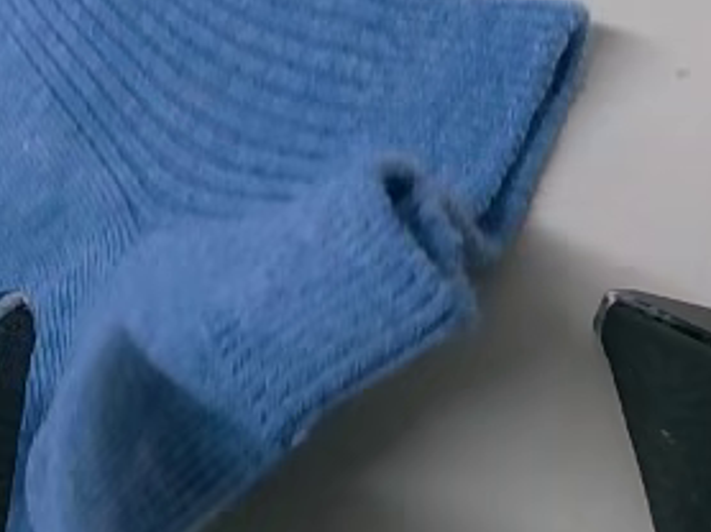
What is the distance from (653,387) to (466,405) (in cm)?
1.9

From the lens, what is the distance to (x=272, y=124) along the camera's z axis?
13.0 centimetres

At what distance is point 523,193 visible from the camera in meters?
0.112

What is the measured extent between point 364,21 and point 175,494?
2.47 inches

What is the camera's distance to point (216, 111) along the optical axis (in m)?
0.135

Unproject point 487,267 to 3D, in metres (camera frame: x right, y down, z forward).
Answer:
(0.014, 0.000, 0.111)

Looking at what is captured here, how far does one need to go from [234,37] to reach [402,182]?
42 mm

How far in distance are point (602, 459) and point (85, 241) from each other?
0.076m

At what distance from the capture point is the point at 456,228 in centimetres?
10.6

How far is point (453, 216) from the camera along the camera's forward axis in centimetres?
10.7

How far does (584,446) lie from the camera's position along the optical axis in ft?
0.337

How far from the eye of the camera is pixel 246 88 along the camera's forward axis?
13.3 centimetres

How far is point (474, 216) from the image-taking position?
110 mm

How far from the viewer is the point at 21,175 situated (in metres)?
0.148

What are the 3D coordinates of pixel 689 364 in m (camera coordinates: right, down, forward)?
(0.029, 0.009, 0.092)

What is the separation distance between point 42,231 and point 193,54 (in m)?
0.034

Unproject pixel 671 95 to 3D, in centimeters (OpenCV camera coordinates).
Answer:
(3.4, -1.9, 11.2)
